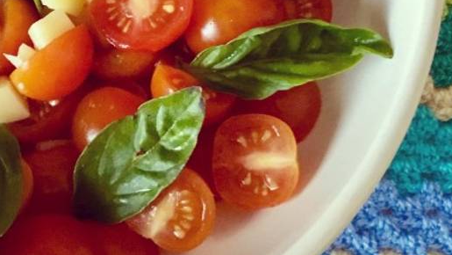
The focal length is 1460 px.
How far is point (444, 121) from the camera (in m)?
0.438
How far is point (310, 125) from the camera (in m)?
0.401
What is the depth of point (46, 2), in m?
0.394
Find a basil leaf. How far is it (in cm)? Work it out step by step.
Position in the image: (283, 57)
Edge pixels: (191, 72), (385, 40)
Size in pixels = √((385 - 191)² + (72 - 40)²) = 197 px
Actual size ≈ 5.2 cm
Depth = focal length × actual size / size in pixels = 1460 × 5.2 / 197 = 38.5 cm
